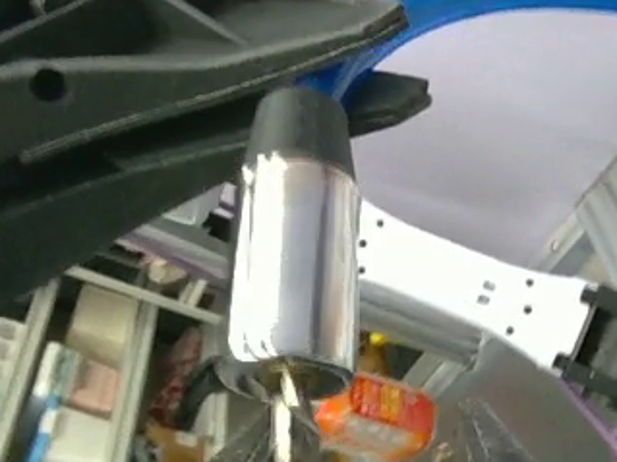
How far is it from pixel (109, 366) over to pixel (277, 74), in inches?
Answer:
99.3 inches.
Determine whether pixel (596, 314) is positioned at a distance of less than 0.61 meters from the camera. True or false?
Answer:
True.
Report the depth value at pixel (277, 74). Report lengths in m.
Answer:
0.173 meters.
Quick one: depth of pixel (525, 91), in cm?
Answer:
70.9 centimeters.
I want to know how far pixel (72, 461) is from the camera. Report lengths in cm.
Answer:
222.5 centimeters.
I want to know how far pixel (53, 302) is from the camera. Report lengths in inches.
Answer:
103.6 inches.
